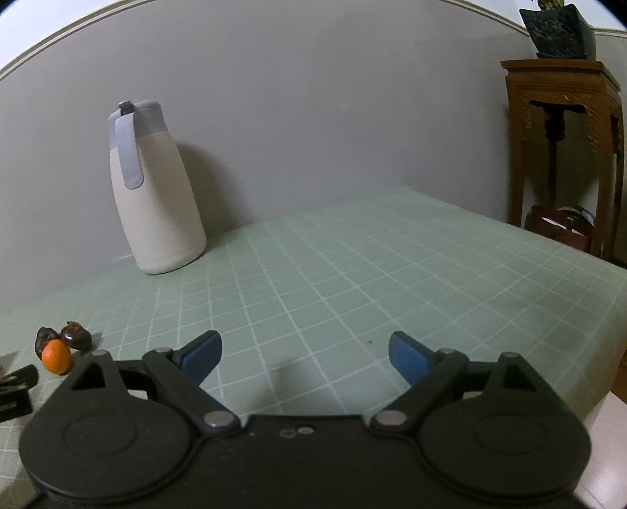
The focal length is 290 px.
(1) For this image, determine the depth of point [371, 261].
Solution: Approximately 32.7cm.
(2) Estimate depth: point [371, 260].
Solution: Approximately 32.9cm.
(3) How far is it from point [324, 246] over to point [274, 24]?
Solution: Approximately 45.5cm.
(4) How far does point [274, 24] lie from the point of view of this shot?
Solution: Approximately 42.2cm.
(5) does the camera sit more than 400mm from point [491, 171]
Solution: Yep.
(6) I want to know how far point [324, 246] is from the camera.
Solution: Approximately 39.4cm.
